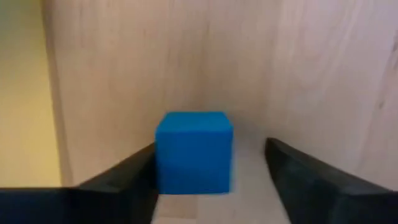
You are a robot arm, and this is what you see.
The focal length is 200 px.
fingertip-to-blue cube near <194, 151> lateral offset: Left: 0.5 inches
